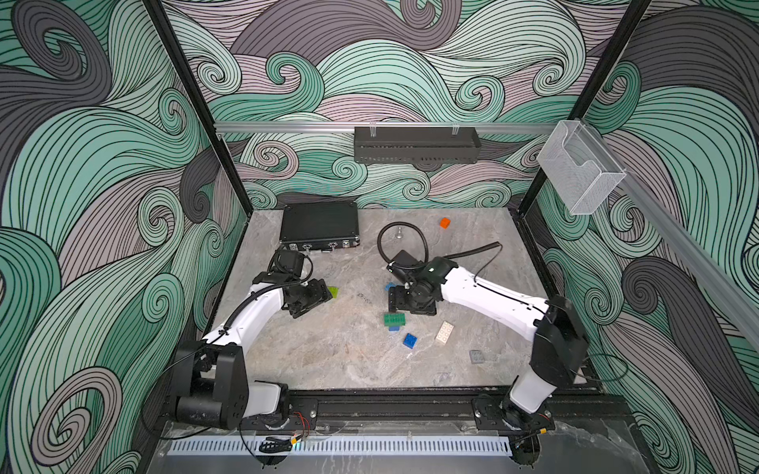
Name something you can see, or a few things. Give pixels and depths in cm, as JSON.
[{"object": "white lego brick", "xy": [445, 329], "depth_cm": 88.4}, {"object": "dark green lego brick", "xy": [390, 320], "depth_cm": 86.6}, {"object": "white slotted cable duct", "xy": [181, 445], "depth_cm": 70.9}, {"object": "black hard case", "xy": [339, 226], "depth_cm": 110.5}, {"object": "blue lego brick", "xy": [409, 340], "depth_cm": 86.1}, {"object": "grey lego plate", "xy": [476, 356], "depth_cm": 83.1}]
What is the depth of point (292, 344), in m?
0.87
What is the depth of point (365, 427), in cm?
73.3
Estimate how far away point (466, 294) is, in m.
0.54
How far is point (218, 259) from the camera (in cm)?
104.6
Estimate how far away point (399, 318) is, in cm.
86.8
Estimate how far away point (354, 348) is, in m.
0.87
